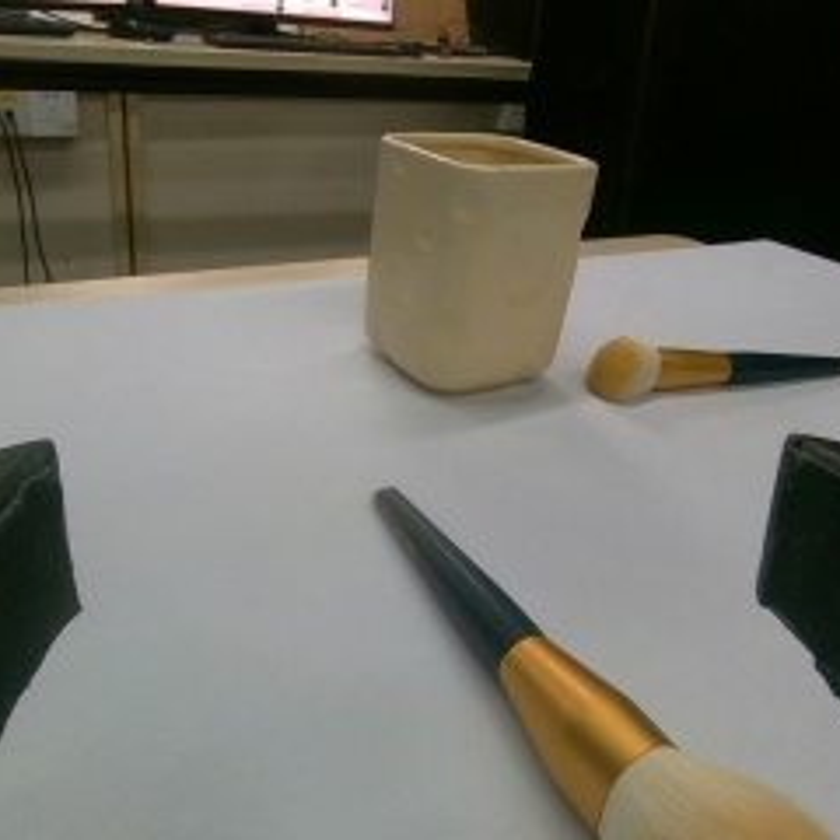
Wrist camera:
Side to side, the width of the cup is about 95 mm.
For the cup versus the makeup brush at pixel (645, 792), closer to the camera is the makeup brush.
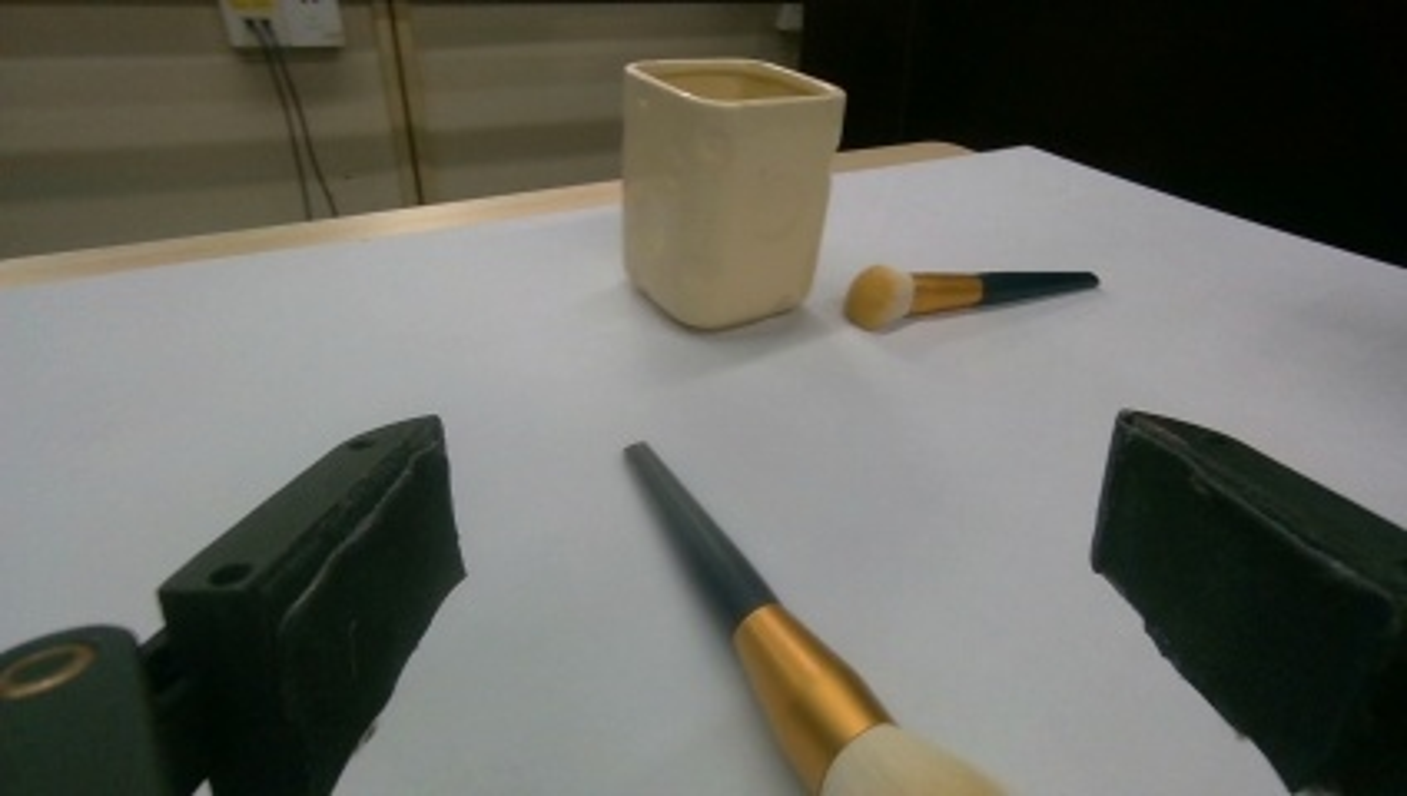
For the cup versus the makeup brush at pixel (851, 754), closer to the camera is the makeup brush.
